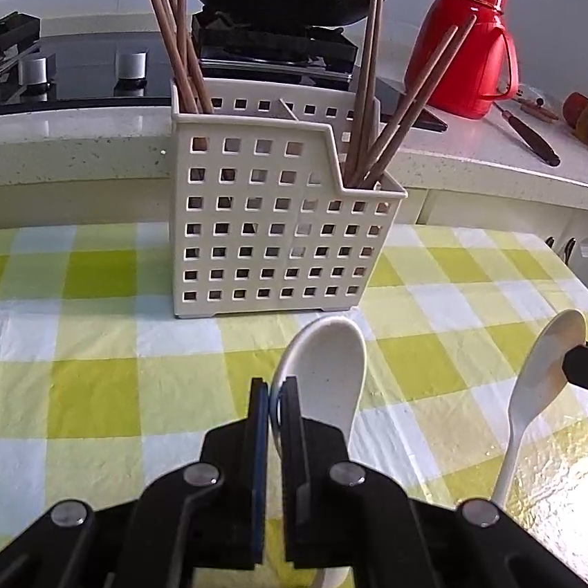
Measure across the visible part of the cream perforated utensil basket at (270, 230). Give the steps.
True size ≈ 16.0 cm
Edge pixels: (288, 85), (288, 309)
Size in pixels = 309 - 85 = 224 px
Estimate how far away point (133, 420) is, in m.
0.228
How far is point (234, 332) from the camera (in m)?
0.295
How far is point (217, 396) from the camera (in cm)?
25.3
